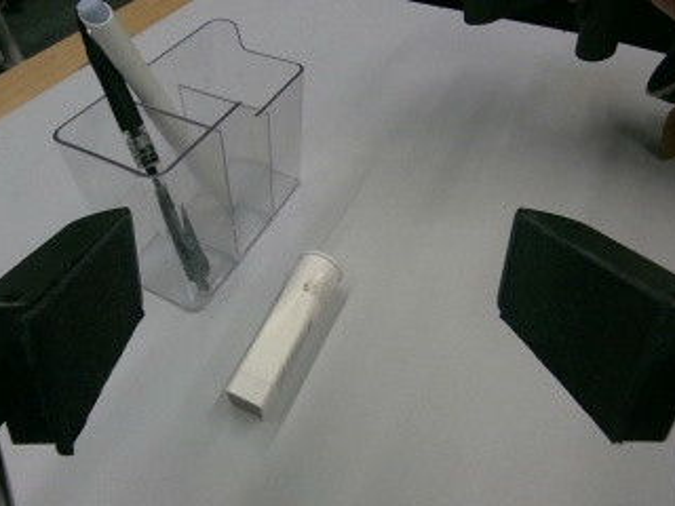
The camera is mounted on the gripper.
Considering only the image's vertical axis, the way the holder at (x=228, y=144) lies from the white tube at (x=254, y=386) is up.
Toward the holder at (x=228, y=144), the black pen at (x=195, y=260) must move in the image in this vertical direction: up.
